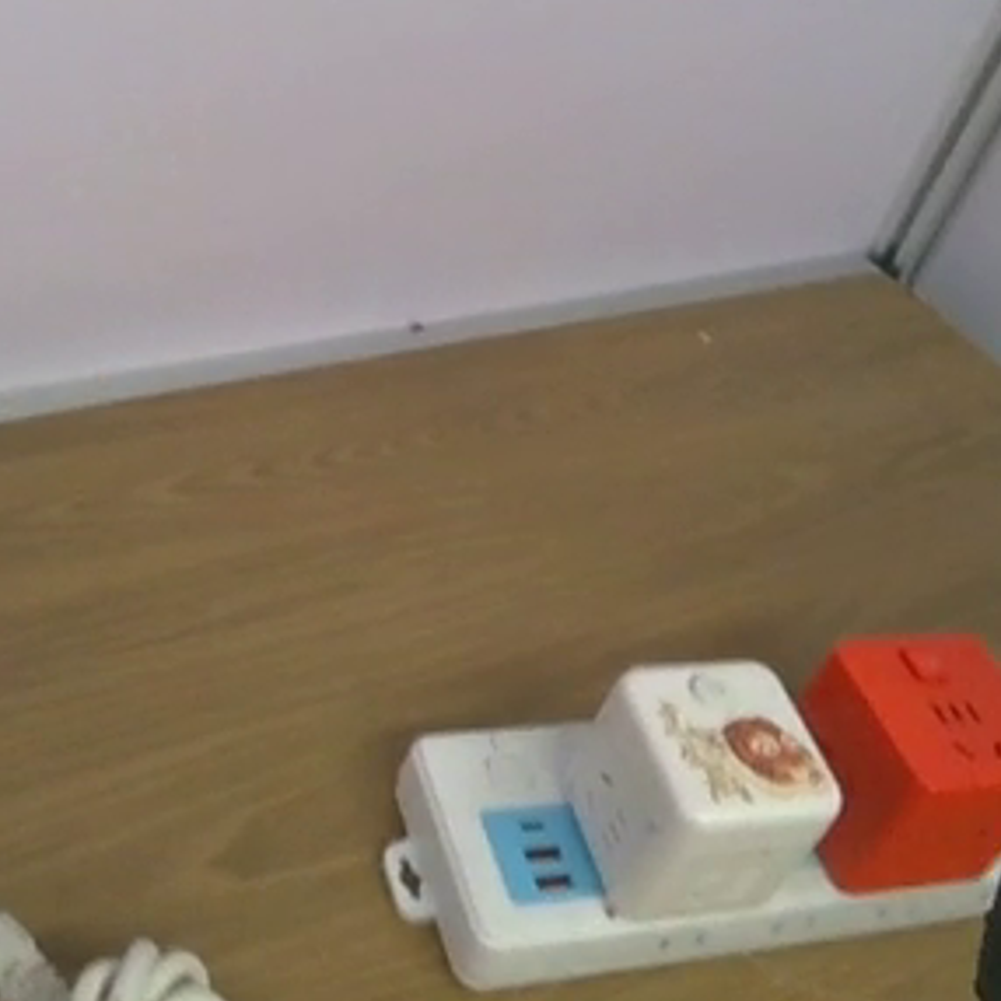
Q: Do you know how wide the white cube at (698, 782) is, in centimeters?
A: 7.4 cm
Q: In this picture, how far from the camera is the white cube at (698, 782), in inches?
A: 15.5 in
